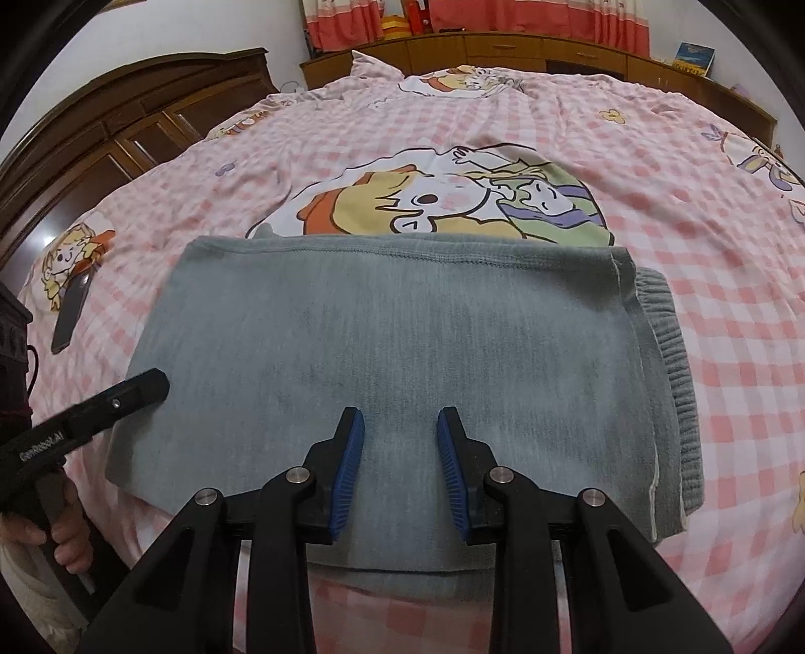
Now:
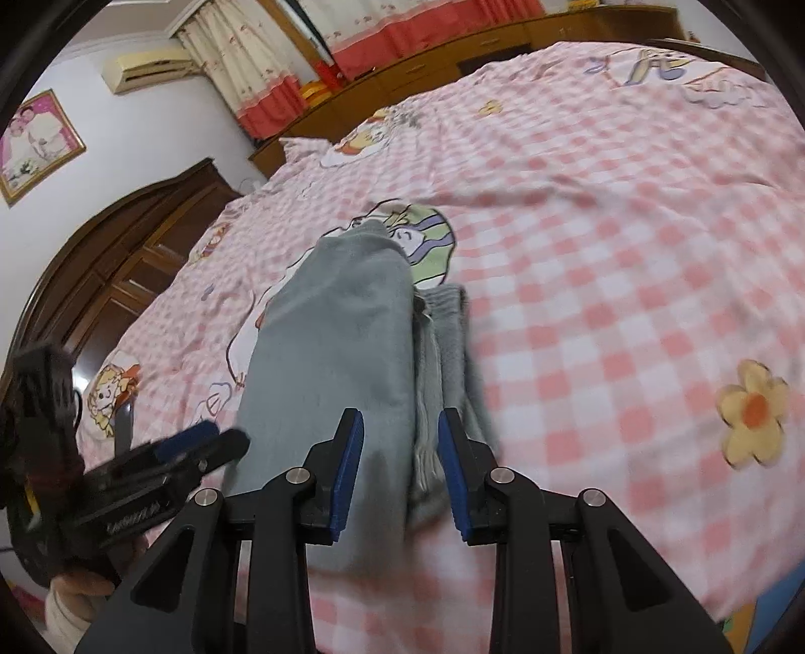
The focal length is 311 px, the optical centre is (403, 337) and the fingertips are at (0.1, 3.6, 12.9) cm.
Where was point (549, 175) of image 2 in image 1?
[699, 214]
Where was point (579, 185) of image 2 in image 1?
[732, 242]
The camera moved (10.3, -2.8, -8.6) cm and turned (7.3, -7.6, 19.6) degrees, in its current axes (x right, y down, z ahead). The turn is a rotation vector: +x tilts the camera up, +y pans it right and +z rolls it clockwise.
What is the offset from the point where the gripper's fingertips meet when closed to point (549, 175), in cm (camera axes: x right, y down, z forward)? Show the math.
Match in image 1: (699, 214)
Lens distortion: too large to triangulate
Estimated depth ≈ 23.4 cm
Right of the camera ≈ 13.4 cm
Down from the camera ≈ -15.0 cm
From the fingertips = (right, down, depth) - fingertips = (13.4, -15.0, 23.4) - (0.1, 3.6, 12.9) = (13.3, -18.6, 10.5) cm
Between the fingers? no
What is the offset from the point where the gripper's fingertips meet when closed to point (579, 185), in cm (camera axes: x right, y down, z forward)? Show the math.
Match in image 1: (732, 242)
Lens distortion: too large to triangulate
Estimated depth ≈ 20.0 cm
Right of the camera ≈ 14.3 cm
Down from the camera ≈ -12.3 cm
From the fingertips = (right, down, depth) - fingertips = (14.3, -12.3, 20.0) - (0.1, 3.6, 12.9) = (14.2, -15.9, 7.1) cm
Between the fingers? no
